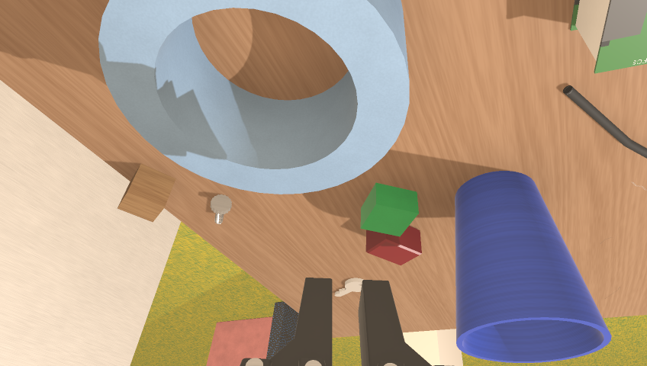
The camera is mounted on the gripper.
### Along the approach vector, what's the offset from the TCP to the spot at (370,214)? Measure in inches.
4.4 inches.

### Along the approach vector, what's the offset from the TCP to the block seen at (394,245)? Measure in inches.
4.5 inches.

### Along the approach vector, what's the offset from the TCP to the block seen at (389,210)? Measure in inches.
4.3 inches.

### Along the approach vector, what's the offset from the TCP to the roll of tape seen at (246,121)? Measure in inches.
3.5 inches.

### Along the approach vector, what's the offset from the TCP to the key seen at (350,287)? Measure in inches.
6.5 inches.

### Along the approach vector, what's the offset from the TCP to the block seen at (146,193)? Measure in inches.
4.5 inches.

